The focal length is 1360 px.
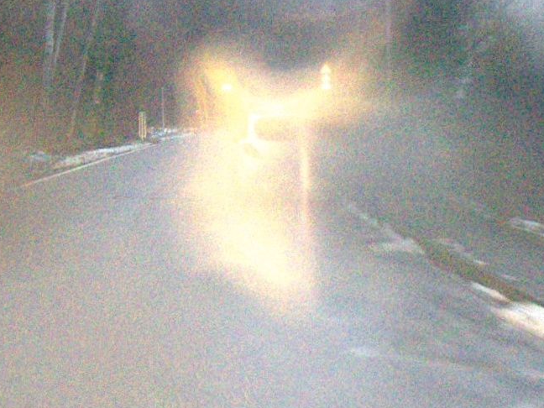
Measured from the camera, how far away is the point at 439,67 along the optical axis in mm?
34473

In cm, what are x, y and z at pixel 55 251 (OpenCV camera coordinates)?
(-227, 48, 1416)

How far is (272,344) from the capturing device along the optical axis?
29.7 ft

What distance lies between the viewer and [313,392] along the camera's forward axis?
7.63 meters

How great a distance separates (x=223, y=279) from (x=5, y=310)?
2.56 metres

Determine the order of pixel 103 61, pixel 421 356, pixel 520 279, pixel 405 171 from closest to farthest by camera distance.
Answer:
1. pixel 421 356
2. pixel 520 279
3. pixel 405 171
4. pixel 103 61

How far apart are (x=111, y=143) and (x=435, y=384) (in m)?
56.3

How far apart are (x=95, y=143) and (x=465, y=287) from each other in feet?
158

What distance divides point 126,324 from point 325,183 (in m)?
12.9

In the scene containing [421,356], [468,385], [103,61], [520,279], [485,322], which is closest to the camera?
[468,385]

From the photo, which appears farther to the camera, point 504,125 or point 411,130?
point 411,130

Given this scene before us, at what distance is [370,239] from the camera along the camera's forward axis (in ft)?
56.0

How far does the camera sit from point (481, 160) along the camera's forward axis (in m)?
20.0

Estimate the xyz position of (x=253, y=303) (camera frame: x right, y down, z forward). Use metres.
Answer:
(-0.15, 0.75, 10.85)

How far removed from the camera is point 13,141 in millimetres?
45037

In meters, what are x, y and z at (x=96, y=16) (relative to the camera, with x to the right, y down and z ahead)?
(-7.16, -7.30, 54.90)

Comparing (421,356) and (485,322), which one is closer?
(421,356)

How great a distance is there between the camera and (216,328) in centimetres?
970

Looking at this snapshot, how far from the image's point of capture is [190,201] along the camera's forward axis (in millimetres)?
22358

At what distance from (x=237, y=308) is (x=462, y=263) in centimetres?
378

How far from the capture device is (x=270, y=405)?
732 cm

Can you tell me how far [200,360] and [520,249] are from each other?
6331 millimetres

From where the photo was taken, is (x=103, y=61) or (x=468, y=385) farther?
(x=103, y=61)
